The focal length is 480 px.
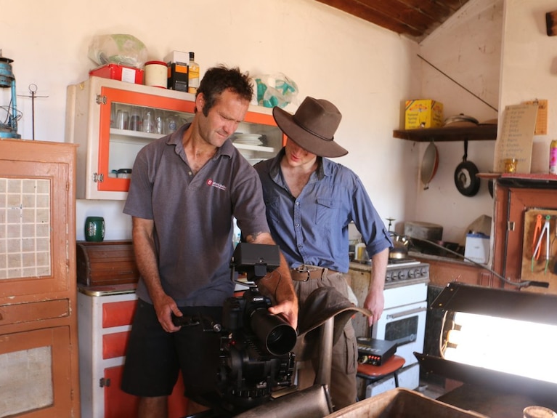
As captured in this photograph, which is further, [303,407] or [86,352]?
[86,352]

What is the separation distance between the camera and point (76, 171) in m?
2.32

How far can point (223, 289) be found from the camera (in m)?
1.85

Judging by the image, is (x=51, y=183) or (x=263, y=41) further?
(x=263, y=41)

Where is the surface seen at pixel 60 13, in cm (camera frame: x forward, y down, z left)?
(246, -99, 110)

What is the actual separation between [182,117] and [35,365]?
1.42 meters

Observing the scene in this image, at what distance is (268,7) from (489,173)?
193 cm

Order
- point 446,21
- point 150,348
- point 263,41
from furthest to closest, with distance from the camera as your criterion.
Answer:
point 446,21 → point 263,41 → point 150,348

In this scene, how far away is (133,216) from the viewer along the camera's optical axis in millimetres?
1838

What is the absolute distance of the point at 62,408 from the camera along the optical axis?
6.82ft

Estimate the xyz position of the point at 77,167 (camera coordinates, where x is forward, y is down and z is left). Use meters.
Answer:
(2.39, -0.20, 0.99)

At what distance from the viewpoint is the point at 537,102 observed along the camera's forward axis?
10.7ft

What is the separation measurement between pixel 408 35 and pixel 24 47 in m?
3.26

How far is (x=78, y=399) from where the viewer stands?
83.5 inches

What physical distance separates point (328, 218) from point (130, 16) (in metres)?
1.62

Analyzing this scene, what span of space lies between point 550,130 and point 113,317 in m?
2.95

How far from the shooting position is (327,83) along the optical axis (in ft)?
12.4

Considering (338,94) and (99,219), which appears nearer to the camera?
(99,219)

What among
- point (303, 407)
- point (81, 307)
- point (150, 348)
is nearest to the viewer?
point (303, 407)

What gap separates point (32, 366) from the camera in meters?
2.01

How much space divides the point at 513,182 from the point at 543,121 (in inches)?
17.9

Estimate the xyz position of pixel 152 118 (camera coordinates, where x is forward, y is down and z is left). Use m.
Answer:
(2.56, -0.48, 0.67)

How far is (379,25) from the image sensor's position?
4.14 meters
